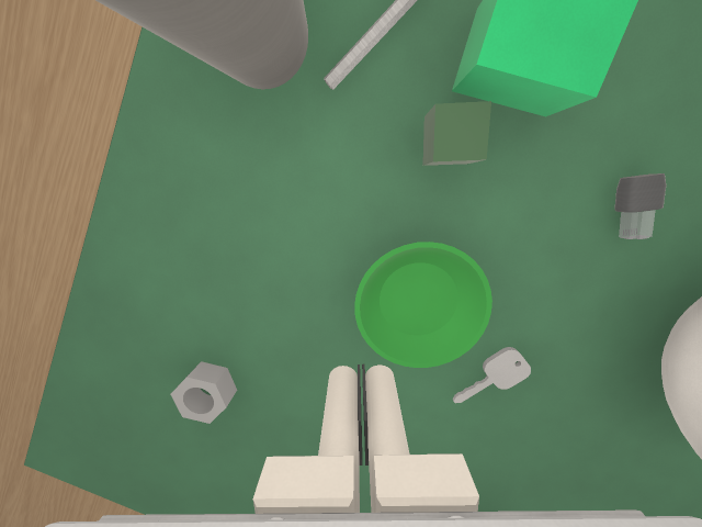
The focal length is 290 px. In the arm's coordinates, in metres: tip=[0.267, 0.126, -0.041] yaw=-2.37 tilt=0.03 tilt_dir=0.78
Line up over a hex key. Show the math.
Hex key: pixel (368, 42)
Going straight down, the gripper lands at: (362, 322)
Error right in the picture ≈ 0.006 m
Error up in the picture ≈ 0.144 m
Picture right, in the arm's axes = (cos(yaw), sin(yaw)) = (cos(-2.37), sin(-2.37)) = (-0.717, -0.697)
Picture up, in the arm's axes = (-sin(yaw), cos(yaw)) = (0.697, -0.717)
Move = error right · picture right + error up · picture up = 0.006 · (-0.717, -0.697) + 0.144 · (0.697, -0.717) = (0.096, -0.107) m
New position = tip + move = (0.267, 0.126) + (0.096, -0.107) = (0.363, 0.019) m
Length of the move = √(0.096² + (-0.107)²) = 0.144 m
Lined up before the move (within 0.02 m)? 0.144 ≥ 0.02, so no
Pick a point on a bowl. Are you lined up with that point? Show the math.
Bowl: pixel (423, 304)
Going straight down, the gripper lands at: (362, 322)
Error right in the picture ≈ 0.038 m
Error up in the picture ≈ 0.005 m
Picture right, in the arm's axes = (cos(yaw), sin(yaw)) = (cos(-2.37), sin(-2.37)) = (-0.717, -0.697)
Picture up, in the arm's axes = (-sin(yaw), cos(yaw)) = (0.697, -0.717)
Move = error right · picture right + error up · picture up = 0.038 · (-0.717, -0.697) + 0.005 · (0.697, -0.717) = (-0.024, -0.030) m
New position = tip + move = (0.267, 0.126) + (-0.024, -0.030) = (0.243, 0.096) m
Length of the move = √((-0.024)² + (-0.030)²) = 0.038 m
Lined up (within 0.02 m)? 0.038 ≥ 0.02, so no
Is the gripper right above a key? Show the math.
Key: pixel (499, 372)
Going straight down, the gripper lands at: (362, 322)
Error right in the picture ≈ 0.088 m
Error up in the picture ≈ -0.044 m
Picture right, in the arm's axes = (cos(yaw), sin(yaw)) = (cos(-2.37), sin(-2.37)) = (-0.717, -0.697)
Picture up, in the arm's axes = (-sin(yaw), cos(yaw)) = (0.697, -0.717)
Move = error right · picture right + error up · picture up = 0.088 · (-0.717, -0.697) + (-0.044) · (0.697, -0.717) = (-0.094, -0.030) m
New position = tip + move = (0.267, 0.126) + (-0.094, -0.030) = (0.173, 0.096) m
Length of the move = √((-0.094)² + (-0.030)²) = 0.099 m
Lined up (within 0.02 m)? 0.099 ≥ 0.02, so no
